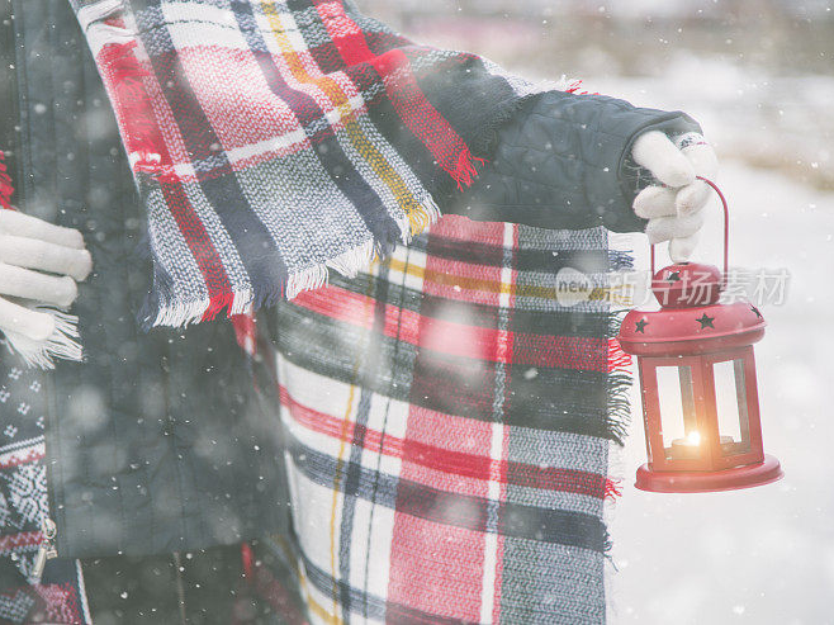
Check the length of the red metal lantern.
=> 244mm.
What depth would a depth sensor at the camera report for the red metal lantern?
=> 876mm.
